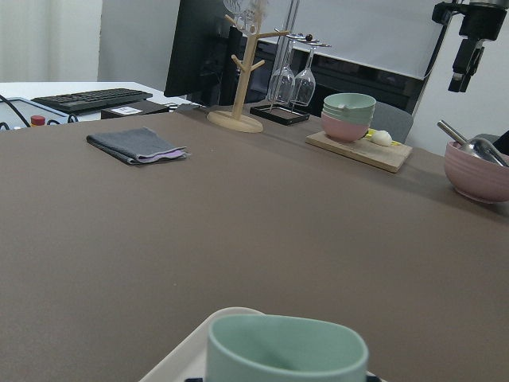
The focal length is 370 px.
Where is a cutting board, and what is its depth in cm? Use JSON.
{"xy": [390, 158], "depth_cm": 93.1}
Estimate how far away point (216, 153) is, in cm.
71.4
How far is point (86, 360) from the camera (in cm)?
24.8
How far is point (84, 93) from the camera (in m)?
1.209
